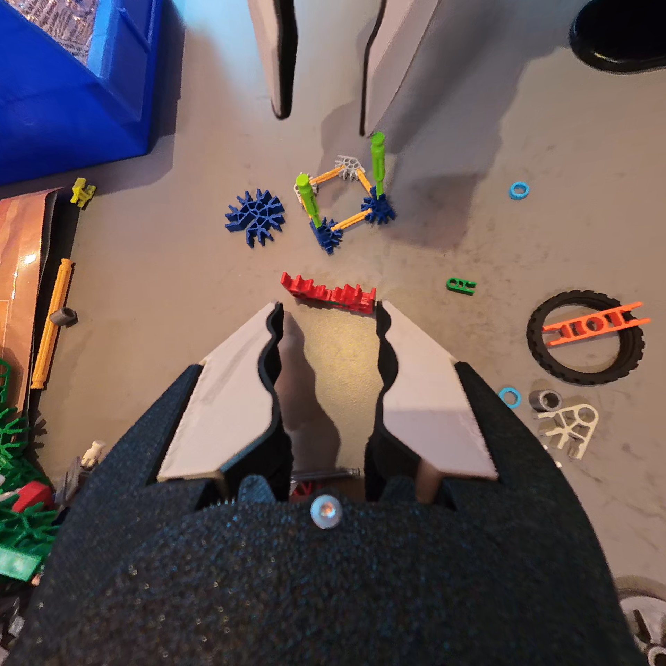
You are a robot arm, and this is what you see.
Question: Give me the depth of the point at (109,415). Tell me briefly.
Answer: I'd say 16.3 cm.

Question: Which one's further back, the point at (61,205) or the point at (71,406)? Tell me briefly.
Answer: Looks like the point at (61,205).

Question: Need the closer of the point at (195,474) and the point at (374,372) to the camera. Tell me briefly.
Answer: the point at (195,474)

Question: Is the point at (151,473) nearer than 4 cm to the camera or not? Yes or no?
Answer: No

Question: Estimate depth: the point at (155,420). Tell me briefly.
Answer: Depth: 7.3 cm.

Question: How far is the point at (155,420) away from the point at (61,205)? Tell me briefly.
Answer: They're about 23.8 cm apart.

